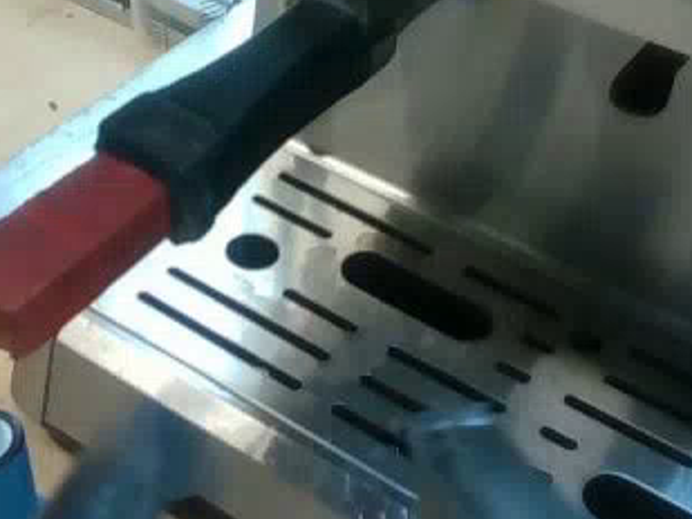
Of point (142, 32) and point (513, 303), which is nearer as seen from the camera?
point (513, 303)

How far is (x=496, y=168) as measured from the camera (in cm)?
46.1

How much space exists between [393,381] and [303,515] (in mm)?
52

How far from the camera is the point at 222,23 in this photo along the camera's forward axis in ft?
1.910

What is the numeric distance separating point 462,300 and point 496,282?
14mm

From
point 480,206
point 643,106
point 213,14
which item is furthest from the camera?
point 213,14

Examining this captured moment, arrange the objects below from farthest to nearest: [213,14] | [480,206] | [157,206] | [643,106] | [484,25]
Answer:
[213,14] > [480,206] > [484,25] > [643,106] > [157,206]

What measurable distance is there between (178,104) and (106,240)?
38mm

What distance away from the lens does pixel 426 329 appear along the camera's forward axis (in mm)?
445

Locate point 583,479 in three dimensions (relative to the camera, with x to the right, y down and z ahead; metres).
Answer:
(0.068, 0.064, 0.404)

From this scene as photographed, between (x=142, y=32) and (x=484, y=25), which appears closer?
(x=484, y=25)

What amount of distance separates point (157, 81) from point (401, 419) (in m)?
0.200

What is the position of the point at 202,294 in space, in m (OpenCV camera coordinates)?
(-0.048, 0.012, 0.452)

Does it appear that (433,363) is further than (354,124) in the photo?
No

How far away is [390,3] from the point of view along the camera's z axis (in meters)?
0.329

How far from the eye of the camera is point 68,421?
0.456m

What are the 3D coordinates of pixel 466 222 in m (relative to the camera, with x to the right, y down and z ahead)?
(0.042, -0.013, 0.481)

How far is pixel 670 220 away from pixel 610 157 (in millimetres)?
27

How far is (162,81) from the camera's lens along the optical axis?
548mm

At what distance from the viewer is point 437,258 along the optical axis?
0.471 m

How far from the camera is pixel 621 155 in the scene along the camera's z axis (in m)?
0.429

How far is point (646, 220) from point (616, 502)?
0.090 metres

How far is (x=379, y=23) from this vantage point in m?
0.327
